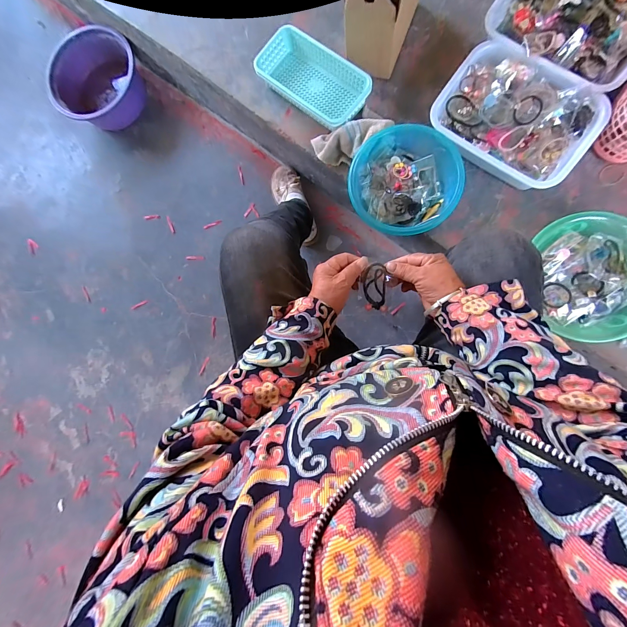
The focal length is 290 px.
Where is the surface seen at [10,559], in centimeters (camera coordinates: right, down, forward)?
(-101.7, 82.7, 97.1)

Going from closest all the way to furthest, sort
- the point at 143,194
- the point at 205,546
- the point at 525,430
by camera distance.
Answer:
the point at 205,546, the point at 525,430, the point at 143,194

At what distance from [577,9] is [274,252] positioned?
0.75m

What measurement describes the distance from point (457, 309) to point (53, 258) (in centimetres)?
119.2

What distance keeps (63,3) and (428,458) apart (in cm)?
163.8

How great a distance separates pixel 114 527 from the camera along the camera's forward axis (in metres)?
0.22

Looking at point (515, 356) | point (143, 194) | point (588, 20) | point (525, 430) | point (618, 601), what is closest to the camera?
point (618, 601)

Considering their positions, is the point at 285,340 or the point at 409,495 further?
the point at 285,340

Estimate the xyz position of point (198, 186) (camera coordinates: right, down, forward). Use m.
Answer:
(-0.364, -0.399, 0.912)

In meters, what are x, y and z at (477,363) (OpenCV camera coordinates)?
(0.201, 0.061, 0.355)

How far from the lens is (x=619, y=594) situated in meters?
0.10

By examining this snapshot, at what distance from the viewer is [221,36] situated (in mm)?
722

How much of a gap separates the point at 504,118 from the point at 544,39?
17.0 cm

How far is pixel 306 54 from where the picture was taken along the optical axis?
0.66 metres

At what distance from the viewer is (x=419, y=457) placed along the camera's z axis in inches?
5.50

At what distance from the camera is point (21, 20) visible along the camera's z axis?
1.03 m

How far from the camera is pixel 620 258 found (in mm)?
556

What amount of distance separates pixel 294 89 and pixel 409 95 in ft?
0.89

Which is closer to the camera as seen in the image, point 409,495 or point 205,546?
point 409,495

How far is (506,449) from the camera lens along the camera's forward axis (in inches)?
5.85

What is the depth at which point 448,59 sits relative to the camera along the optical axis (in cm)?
66.6

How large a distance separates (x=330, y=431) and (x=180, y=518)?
0.11m

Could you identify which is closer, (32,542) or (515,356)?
(515,356)
